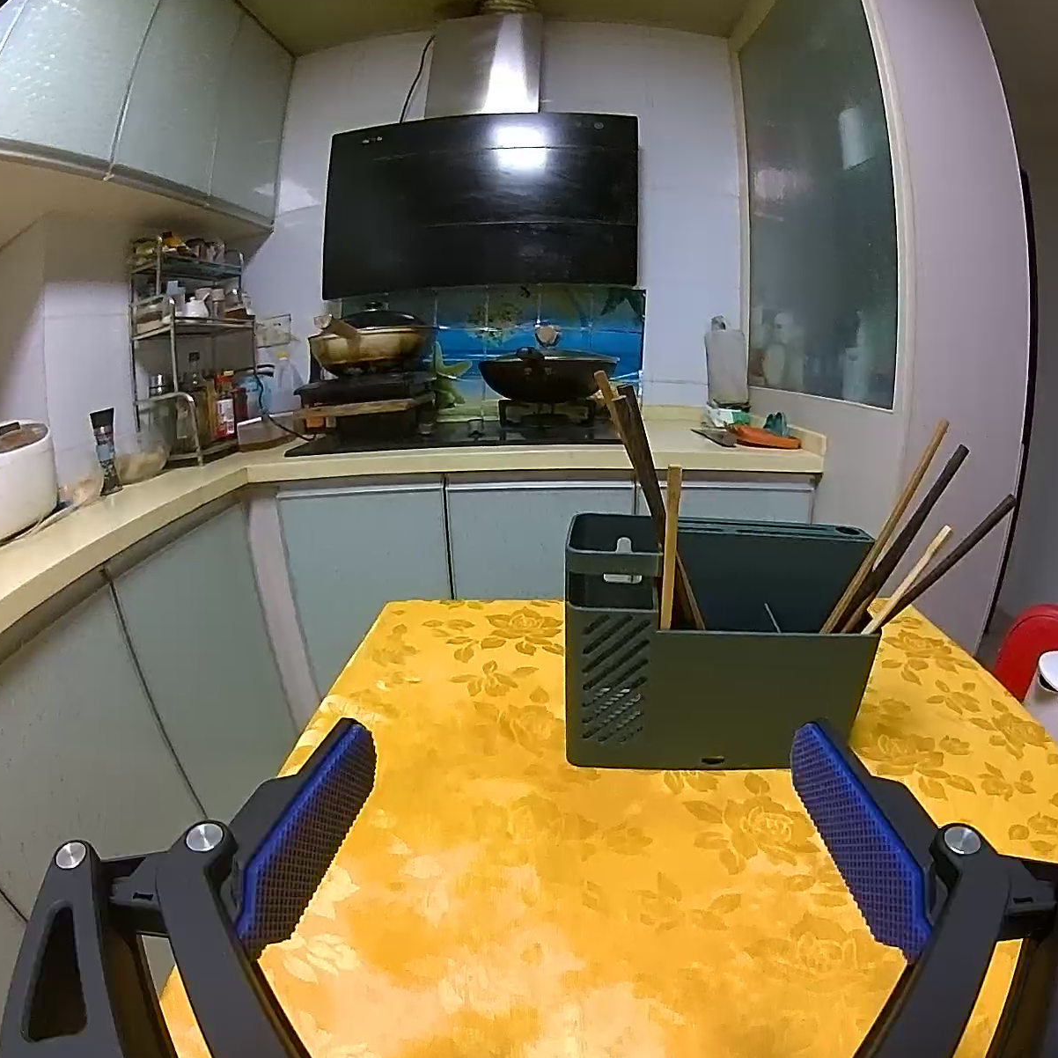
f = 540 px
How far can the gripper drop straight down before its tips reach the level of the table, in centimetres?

approx. 18.5 cm

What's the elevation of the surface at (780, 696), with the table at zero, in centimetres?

approx. 6.7 cm

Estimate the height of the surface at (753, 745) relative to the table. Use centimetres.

approx. 2.3 cm

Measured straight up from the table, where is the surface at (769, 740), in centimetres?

approx. 2.8 cm

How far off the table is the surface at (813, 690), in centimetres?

approx. 7.1 cm

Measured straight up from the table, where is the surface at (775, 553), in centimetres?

approx. 15.1 cm

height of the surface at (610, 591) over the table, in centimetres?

approx. 13.5 cm

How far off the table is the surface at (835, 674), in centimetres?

approx. 8.4 cm

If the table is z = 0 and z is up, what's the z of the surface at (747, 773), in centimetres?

approx. 0.0 cm

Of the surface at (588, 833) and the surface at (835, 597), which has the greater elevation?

the surface at (835, 597)

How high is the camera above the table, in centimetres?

approx. 26.7 cm

